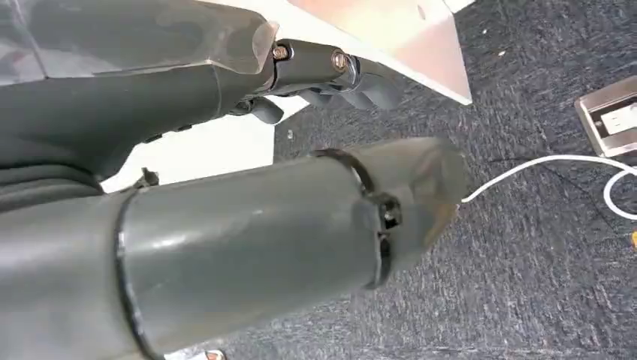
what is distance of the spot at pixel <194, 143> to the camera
About 110.0 cm.
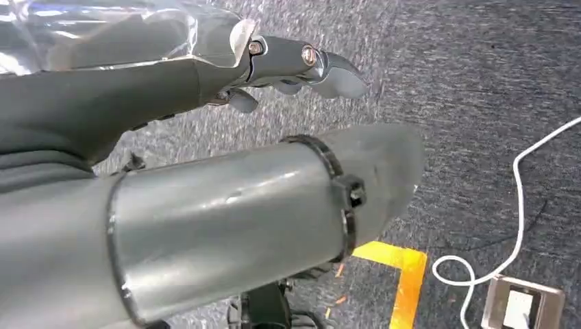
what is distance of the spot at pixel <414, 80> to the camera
About 63.1 cm.
